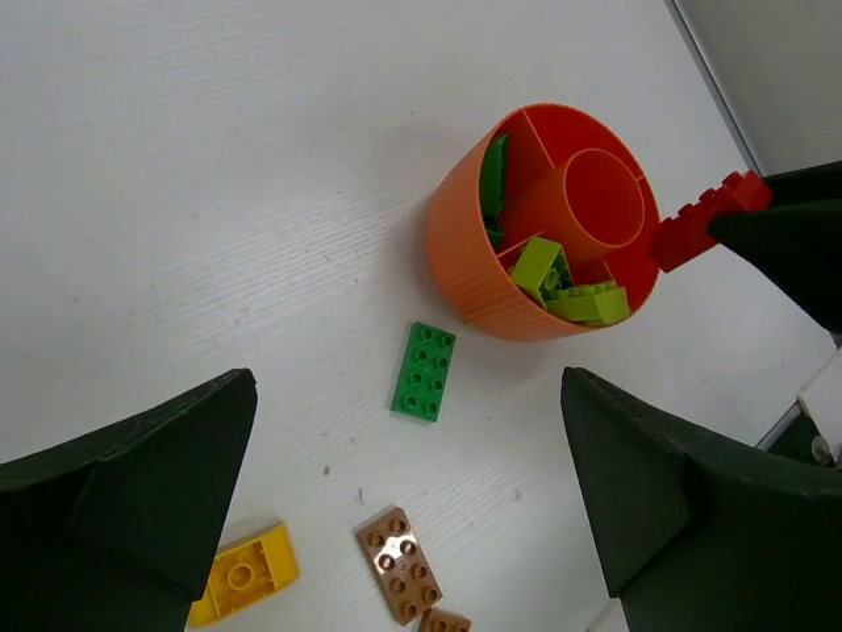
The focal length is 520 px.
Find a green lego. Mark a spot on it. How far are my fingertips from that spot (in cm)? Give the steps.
Where the fingertips would meet: pixel (404, 379), depth ≈ 14.9 cm
Green lego: pixel (422, 381), depth ≈ 34.9 cm
Ahead = object depth - fingertip depth = 34.9 - 14.9 = 20.0 cm
Right of the fingertips ≈ 0.5 cm
Down from the fingertips ≈ 2.3 cm
Total distance = √(ahead² + right² + down²) = √(20.0² + 0.5² + 2.3²) = 20.1 cm
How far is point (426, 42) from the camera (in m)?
0.42
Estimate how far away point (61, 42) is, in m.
0.30
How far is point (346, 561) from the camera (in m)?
0.32
